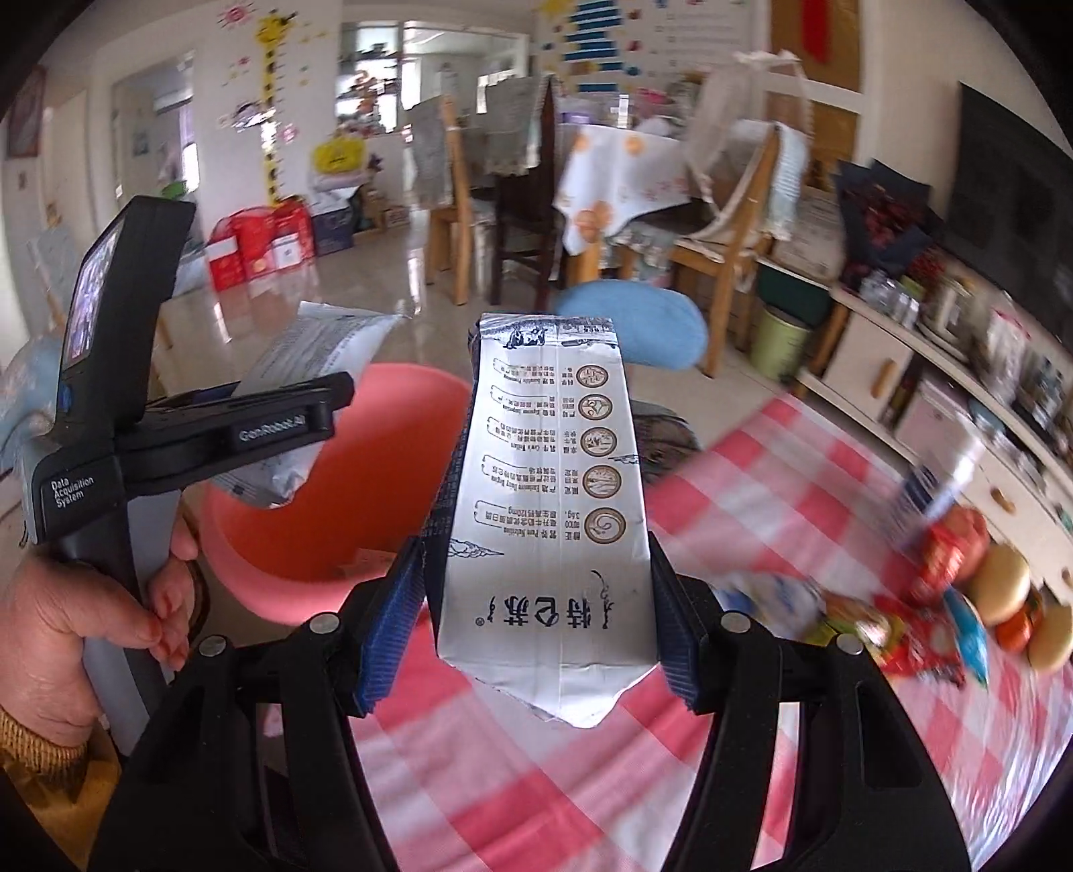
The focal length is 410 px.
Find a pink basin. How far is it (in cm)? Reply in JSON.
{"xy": [375, 496], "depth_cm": 37.6}
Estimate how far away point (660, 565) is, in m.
0.098
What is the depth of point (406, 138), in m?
2.685
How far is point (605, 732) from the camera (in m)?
0.175
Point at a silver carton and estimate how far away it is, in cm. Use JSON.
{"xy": [546, 510], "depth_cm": 10.7}
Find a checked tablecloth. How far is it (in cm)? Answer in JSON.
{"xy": [772, 483], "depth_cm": 32.6}
